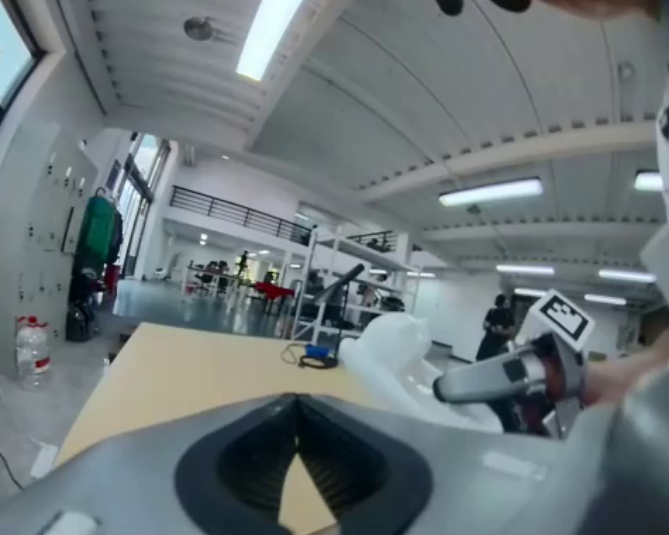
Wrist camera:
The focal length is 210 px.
> What is the Euclidean distance between the surface at (333, 296) and the surface at (465, 142)? Tell me briefly.
They're about 2.23 m apart.
> Which one is farther, camera-wise: the surface at (224, 394) or the surface at (333, 296)? Tell me briefly.
The surface at (333, 296) is farther.
> How much greater is the camera distance to the surface at (286, 142) than to the surface at (465, 142)? Tell me briefly.
Approximately 0.55 m.
> Verify: the surface at (154, 403) has smaller depth from the camera than the surface at (240, 116). (yes/no)
Yes
> Range to the surface at (375, 152)? Tell me briefly.
2.48 m from the camera.
> How far is the surface at (286, 142) located from the surface at (224, 394)? Tell me briefly.
Roughly 2.84 m.
